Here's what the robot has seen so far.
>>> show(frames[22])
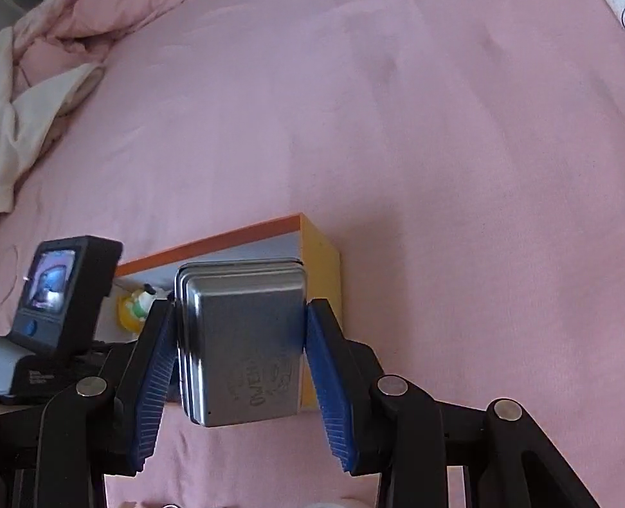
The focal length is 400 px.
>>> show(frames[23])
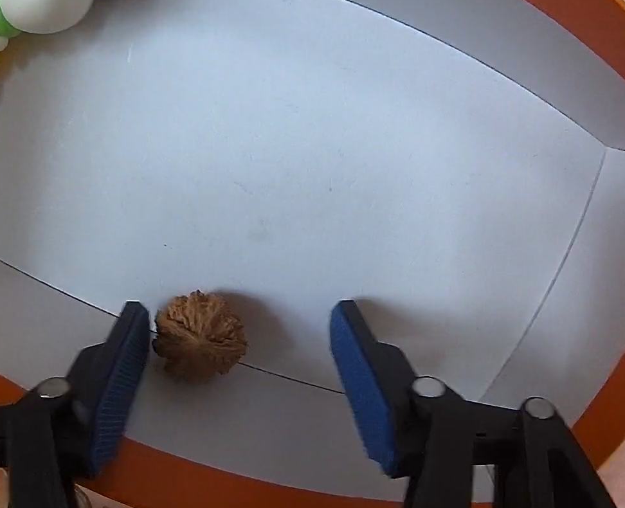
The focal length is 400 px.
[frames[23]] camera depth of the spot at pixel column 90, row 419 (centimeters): 6.2
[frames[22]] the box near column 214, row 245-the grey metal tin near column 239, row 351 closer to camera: grey metal tin
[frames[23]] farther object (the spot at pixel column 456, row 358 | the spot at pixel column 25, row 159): spot at pixel column 456, row 358
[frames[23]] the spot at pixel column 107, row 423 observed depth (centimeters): 6.9
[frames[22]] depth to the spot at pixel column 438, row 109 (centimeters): 32.0
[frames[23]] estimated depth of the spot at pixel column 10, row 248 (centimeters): 12.4
